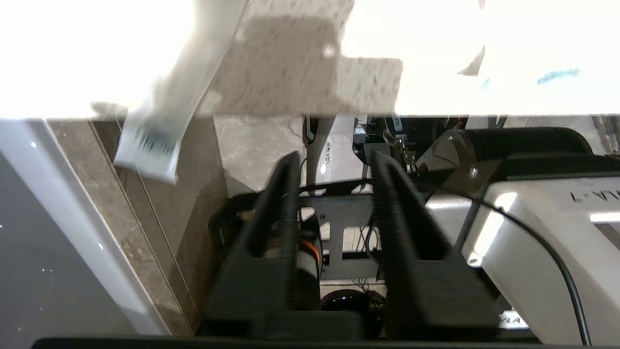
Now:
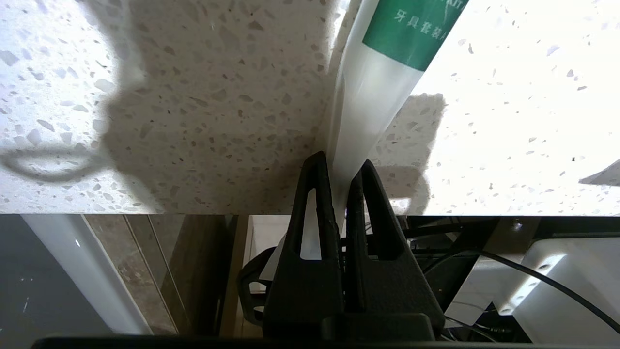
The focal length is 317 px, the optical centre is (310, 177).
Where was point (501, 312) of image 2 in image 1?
[469, 263]
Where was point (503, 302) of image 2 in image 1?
[470, 252]
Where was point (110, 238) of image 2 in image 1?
[112, 214]
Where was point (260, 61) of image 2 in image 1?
out of view
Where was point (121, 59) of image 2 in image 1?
out of view
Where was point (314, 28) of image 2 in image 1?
out of view
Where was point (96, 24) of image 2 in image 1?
out of view
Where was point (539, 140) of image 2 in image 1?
[408, 35]
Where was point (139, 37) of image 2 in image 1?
out of view
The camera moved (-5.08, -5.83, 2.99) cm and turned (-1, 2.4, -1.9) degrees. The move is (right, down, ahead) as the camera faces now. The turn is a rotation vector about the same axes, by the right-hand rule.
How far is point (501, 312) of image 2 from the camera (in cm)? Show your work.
In image 1: (469, 263)
Lens distortion: small
Without the rotation = (469, 263) rotated by (1, -2.4, 1.9) degrees = (449, 260)
Shift in x = 449 − 501 = -52 px
Pixels from centre = 449 − 310 = 139 px
Depth = (focal length × move right − pixels from centre × move ahead) ÷ shift = (317 × (-5.08) − 139 × 2.99) ÷ (-52) = (-1610.36 − 415.61) ÷ (-52) = -2025.97 ÷ (-52) = 39.0 cm
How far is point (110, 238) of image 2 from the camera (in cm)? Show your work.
In image 1: (112, 214)
Lens distortion: small
Without the rotation = (112, 214) rotated by (1, -2.4, 1.9) degrees = (92, 202)
Shift in y = 202 − 238 = -36 px
Pixels from centre = 202 − 177 = 25 px
Depth = (focal length × move down − pixels from centre × move ahead) ÷ shift = (317 × (-5.83) − 25 × 2.99) ÷ (-36) = (-1848.11 − 74.75) ÷ (-36) = -1922.86 ÷ (-36) = 53.4 cm
